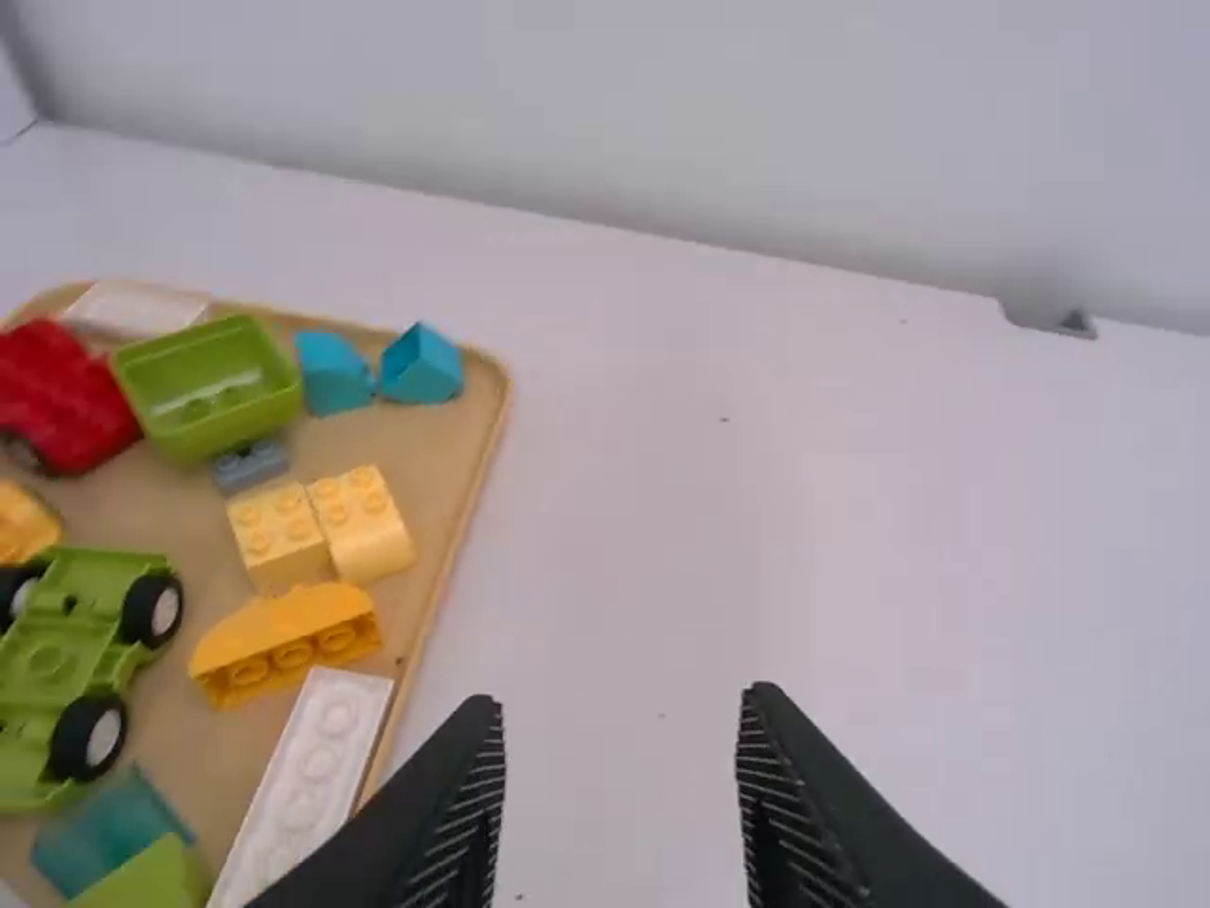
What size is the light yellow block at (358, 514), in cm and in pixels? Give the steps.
True size ≈ 5.0 cm
Edge pixels: (344, 475), (381, 576)
Size in the image = √((381 - 344)² + (576 - 475)²) = 108 px
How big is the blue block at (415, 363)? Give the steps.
True size ≈ 4.3 cm
Edge pixels: (380, 363), (462, 363)
Size in the image = 462 - 380 = 82 px
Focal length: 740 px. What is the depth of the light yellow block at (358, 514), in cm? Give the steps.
Distance from the camera = focal length × true size / size in the image = 740 × 5.0 / 108 = 34.3 cm
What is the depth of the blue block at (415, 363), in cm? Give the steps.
Distance from the camera = focal length × true size / size in the image = 740 × 4.3 / 82 = 38.8 cm
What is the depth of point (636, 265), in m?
0.510
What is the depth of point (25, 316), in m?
0.394
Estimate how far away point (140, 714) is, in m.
0.272
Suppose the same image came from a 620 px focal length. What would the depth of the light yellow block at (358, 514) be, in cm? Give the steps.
Distance from the camera = focal length × true size / size in the image = 620 × 5.0 / 108 = 28.7 cm
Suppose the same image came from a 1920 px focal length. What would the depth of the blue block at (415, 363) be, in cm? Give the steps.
Distance from the camera = focal length × true size / size in the image = 1920 × 4.3 / 82 = 100.7 cm
